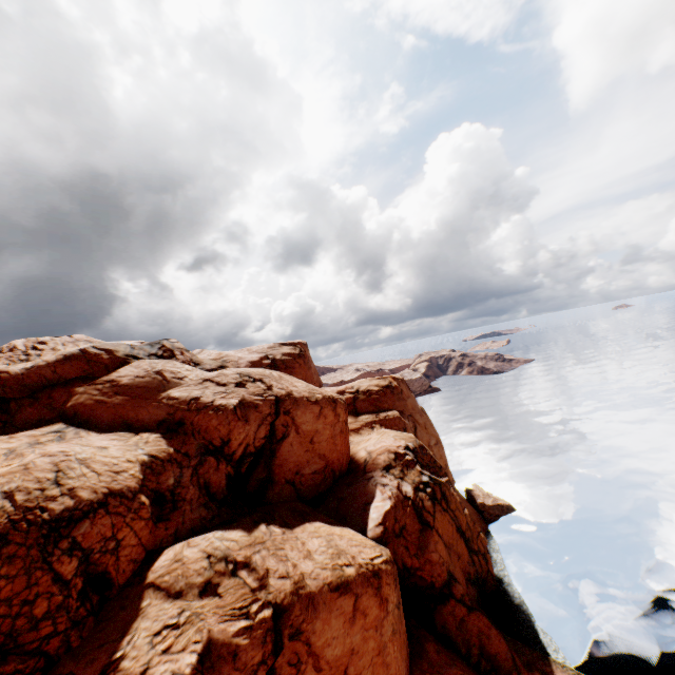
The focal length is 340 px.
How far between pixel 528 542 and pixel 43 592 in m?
43.9

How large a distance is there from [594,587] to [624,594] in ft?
7.15

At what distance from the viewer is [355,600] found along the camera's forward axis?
18.8 meters

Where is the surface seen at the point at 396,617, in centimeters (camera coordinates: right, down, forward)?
(344, 1648, 1986)

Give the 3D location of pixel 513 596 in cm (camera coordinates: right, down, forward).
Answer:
(1655, 2441, 3181)

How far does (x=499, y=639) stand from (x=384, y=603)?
11626 mm

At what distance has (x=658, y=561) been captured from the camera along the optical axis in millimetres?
32281

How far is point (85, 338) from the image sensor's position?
124 ft

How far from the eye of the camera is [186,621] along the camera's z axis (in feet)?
50.1

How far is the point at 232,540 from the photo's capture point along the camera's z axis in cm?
1922

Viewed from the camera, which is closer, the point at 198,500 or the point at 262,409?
the point at 198,500

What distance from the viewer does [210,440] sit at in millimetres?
25328

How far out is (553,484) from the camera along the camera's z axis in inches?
1932

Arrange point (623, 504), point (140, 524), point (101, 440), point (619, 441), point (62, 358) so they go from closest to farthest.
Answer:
1. point (140, 524)
2. point (101, 440)
3. point (62, 358)
4. point (623, 504)
5. point (619, 441)

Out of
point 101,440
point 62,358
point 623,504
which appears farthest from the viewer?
point 623,504

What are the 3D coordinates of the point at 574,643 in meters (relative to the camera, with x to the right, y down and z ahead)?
(18.62, 24.10, 26.55)

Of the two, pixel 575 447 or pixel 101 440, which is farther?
pixel 575 447

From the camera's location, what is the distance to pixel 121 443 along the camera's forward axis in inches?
880

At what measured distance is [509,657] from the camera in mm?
23438

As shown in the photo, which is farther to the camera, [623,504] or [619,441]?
[619,441]

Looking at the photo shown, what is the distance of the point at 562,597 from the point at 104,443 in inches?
1589

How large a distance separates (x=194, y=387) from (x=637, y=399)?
91930 millimetres

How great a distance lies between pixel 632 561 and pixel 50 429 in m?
51.6
